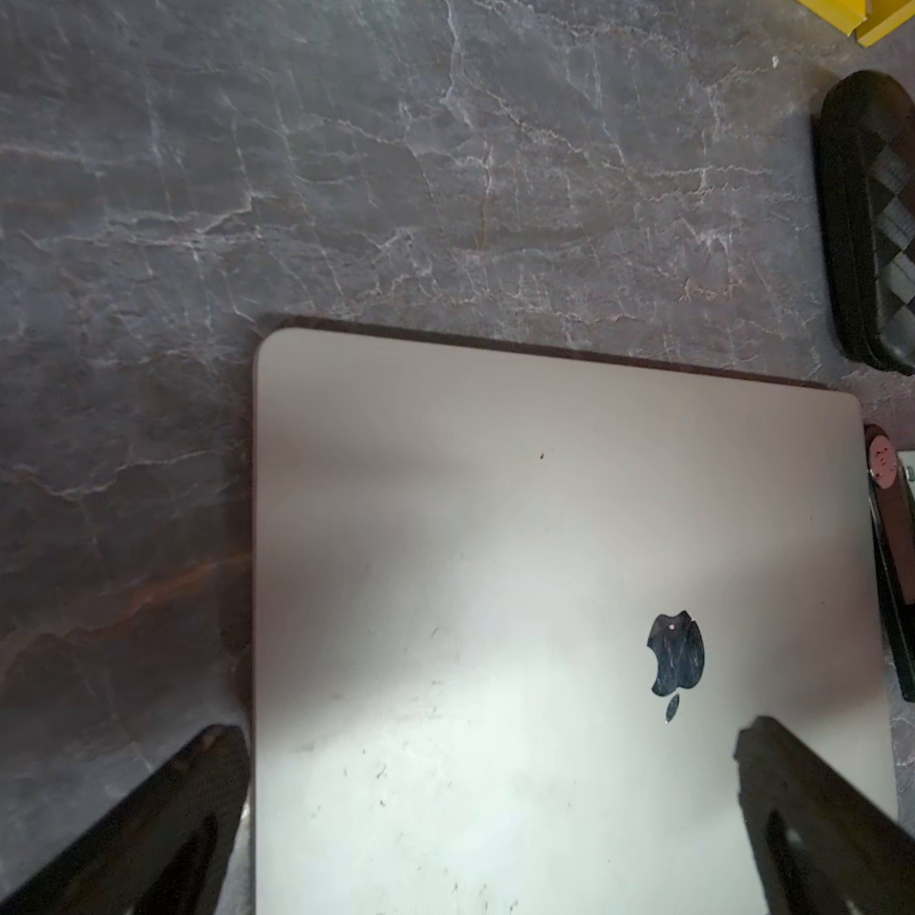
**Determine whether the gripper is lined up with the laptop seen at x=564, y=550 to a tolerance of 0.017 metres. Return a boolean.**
false

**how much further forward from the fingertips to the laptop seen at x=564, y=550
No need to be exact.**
9 centimetres

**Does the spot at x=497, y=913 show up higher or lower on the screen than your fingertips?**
lower

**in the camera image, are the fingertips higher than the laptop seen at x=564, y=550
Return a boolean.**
false

